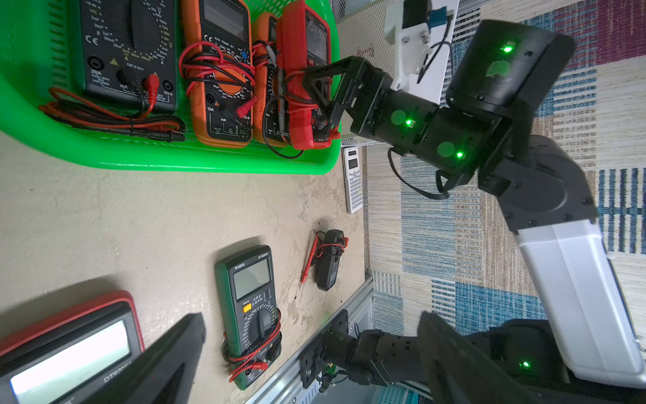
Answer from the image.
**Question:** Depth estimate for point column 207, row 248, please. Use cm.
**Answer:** 29.6

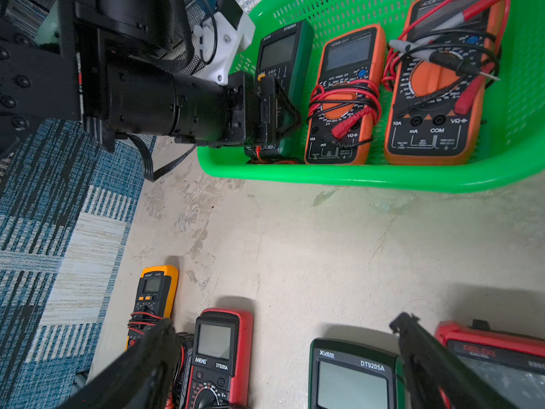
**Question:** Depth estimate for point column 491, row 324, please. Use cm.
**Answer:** 17.6

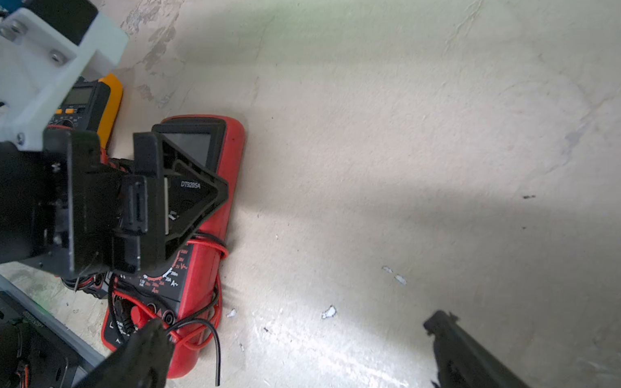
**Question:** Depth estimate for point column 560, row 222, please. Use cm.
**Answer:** 15.4

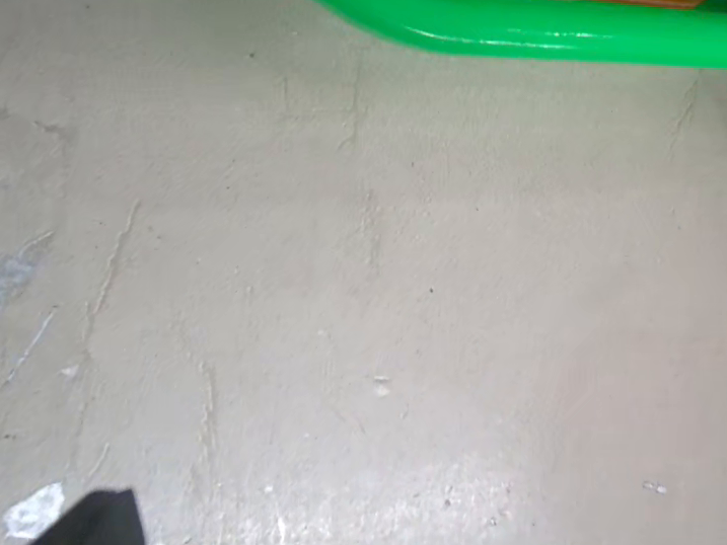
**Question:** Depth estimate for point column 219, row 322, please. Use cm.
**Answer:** 25.2

